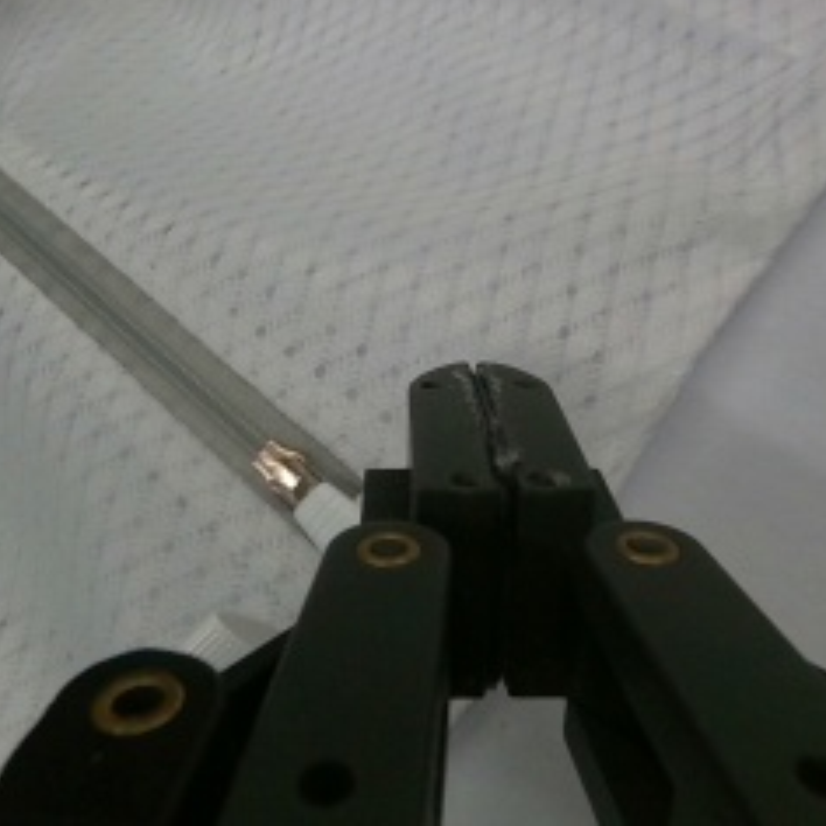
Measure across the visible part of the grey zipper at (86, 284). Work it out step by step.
Physical size ≈ 1.5 cm
Endpoints: (66, 308), (107, 261)
Apparent size = sqrt((107 - 66)^2 + (308 - 261)^2) = 62 px
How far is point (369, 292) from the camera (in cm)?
15.6
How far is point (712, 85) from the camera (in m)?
0.154
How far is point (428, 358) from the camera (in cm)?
14.5
